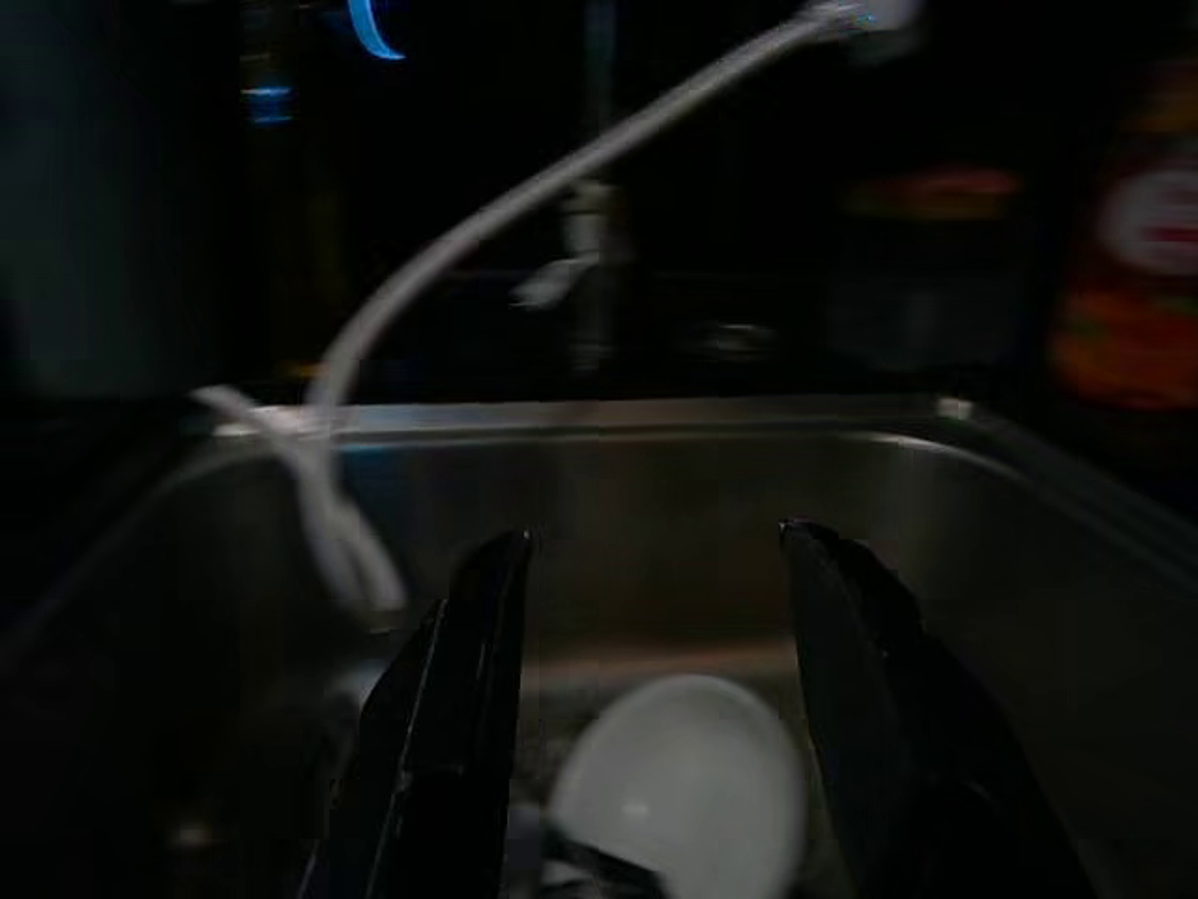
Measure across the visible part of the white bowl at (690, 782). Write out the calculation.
Real size ~ 13.7 cm
Edge pixels: (593, 724), (802, 849)
Size in the image = sqrt((802 - 593)**2 + (849 - 724)**2) = 244 px
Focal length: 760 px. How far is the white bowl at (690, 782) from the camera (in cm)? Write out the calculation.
Depth = focal length * real size / size in the image = 760 * 13.7 / 244 = 42.7 cm
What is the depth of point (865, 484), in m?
0.510
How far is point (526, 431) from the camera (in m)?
0.490
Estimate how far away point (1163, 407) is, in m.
0.464
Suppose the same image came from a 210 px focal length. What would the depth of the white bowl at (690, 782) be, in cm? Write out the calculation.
Depth = focal length * real size / size in the image = 210 * 13.7 / 244 = 11.8 cm
